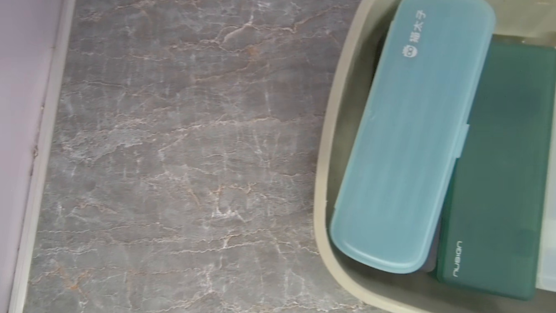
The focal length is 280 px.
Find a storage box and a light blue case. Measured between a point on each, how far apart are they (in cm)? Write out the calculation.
Storage box: at (554, 1), depth ≈ 22.0 cm
Light blue case: at (412, 130), depth ≈ 22.1 cm
Offset in the image plane ≈ 14.6 cm
Depth offset = 22.1 - 22.0 = 0.1 cm
Straight-line distance = sqrt(offset in the image plane^2 + depth offset^2) = sqrt(14.6^2 + 0.1^2) = 14.6 cm
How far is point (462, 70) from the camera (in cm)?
21.9
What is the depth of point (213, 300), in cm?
28.6
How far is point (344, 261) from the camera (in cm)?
22.6
